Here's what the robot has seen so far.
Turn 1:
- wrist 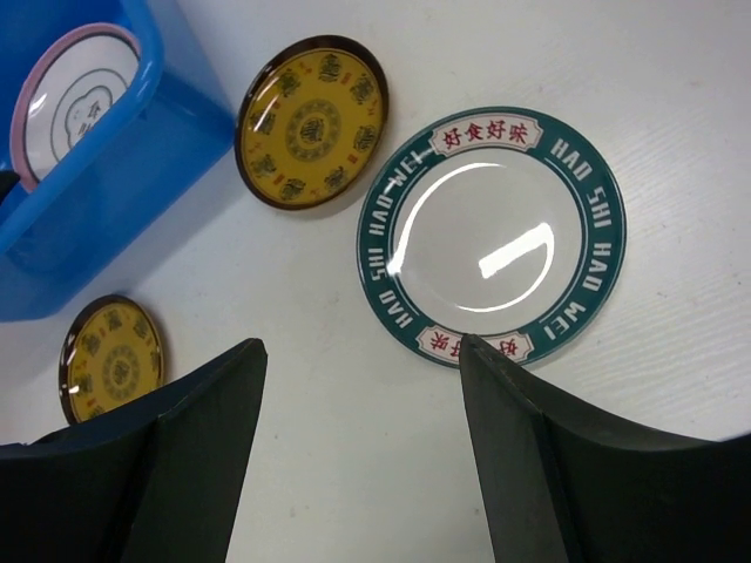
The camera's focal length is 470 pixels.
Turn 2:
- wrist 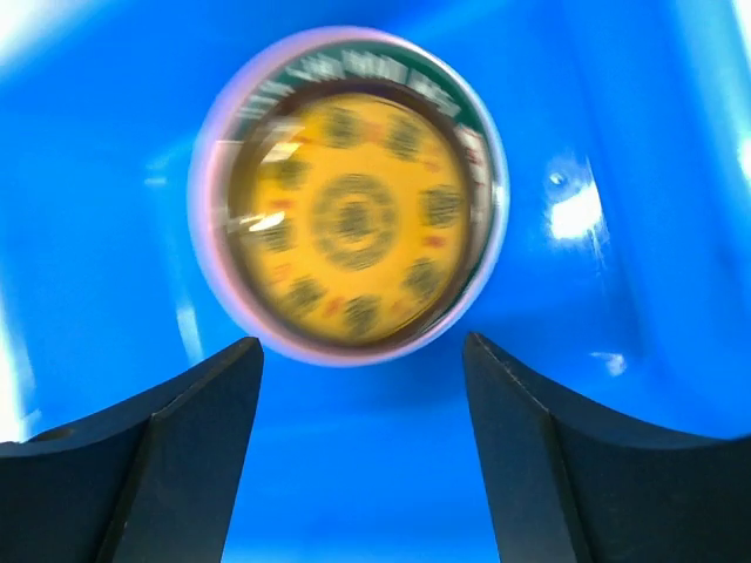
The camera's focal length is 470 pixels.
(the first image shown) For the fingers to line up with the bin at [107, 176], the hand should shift 21cm left.
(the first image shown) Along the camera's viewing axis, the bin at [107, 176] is 37cm out.
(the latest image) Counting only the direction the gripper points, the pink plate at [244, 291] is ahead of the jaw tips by 11cm.
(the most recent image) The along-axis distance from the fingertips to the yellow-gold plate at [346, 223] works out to 13cm.
